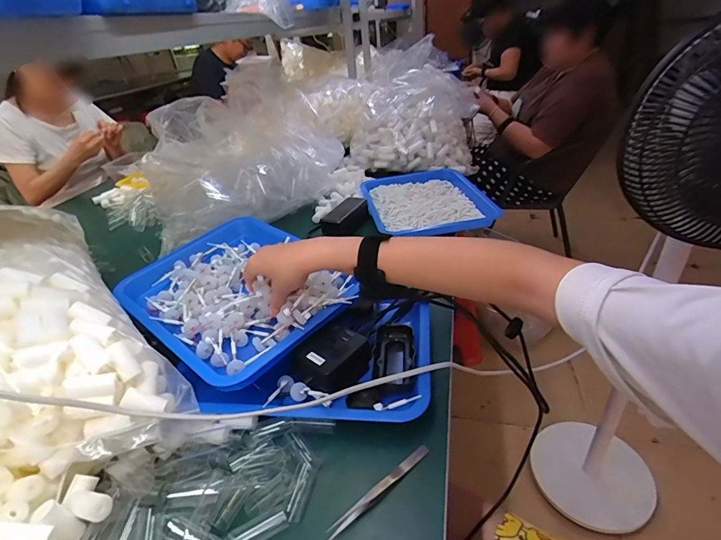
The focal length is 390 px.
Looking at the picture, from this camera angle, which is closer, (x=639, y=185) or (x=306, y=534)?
(x=306, y=534)

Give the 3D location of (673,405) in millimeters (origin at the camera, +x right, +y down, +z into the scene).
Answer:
(218, 94, 272)

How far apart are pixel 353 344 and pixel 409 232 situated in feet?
1.24

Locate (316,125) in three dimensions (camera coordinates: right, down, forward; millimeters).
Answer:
(-138, -455, 1233)

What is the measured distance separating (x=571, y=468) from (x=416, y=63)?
2396 millimetres

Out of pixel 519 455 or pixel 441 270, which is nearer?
pixel 441 270

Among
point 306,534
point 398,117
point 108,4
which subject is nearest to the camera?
point 306,534

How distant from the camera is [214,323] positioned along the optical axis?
1.666 ft

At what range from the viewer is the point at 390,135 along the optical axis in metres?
1.10

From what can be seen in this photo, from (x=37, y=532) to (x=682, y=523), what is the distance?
4.437ft

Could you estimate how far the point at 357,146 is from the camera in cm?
119.2

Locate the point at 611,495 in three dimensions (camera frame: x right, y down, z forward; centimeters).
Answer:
(66.4, 59.7, 103.8)

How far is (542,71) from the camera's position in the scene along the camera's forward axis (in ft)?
5.34

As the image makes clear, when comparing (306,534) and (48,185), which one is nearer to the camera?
(306,534)

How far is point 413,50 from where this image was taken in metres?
2.48

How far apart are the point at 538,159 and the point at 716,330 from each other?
1.58 m

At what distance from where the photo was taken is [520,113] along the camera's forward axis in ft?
6.28

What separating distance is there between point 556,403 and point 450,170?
0.92 m

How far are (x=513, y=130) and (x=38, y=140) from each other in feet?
5.76

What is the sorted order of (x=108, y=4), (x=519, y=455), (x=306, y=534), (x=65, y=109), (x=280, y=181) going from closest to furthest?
(x=306, y=534)
(x=108, y=4)
(x=280, y=181)
(x=519, y=455)
(x=65, y=109)

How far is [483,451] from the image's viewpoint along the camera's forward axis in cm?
126.3

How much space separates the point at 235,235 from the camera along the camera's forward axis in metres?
0.72

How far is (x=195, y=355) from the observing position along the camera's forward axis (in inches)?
19.06
